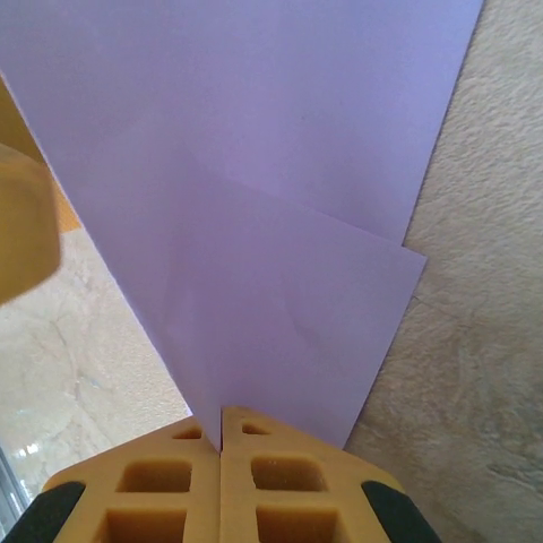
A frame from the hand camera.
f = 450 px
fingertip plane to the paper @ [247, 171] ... 2.9cm.
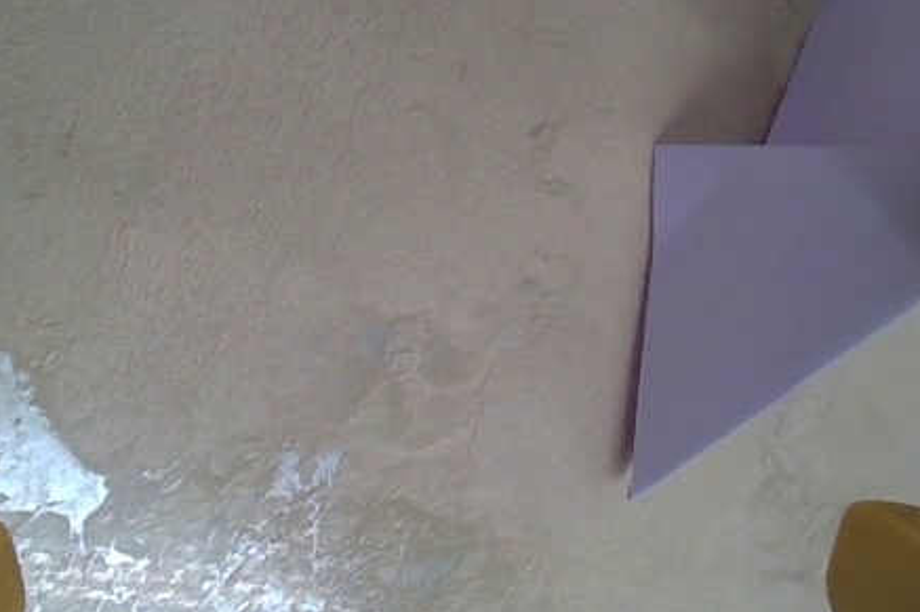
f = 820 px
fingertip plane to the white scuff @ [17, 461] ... 3.9cm.
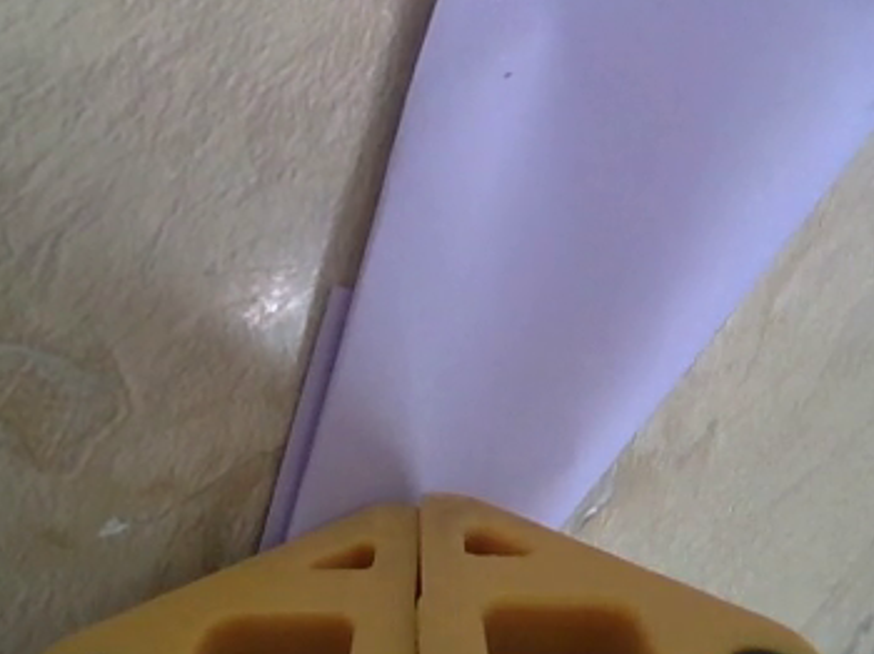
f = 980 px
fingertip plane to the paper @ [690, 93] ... 1.5cm.
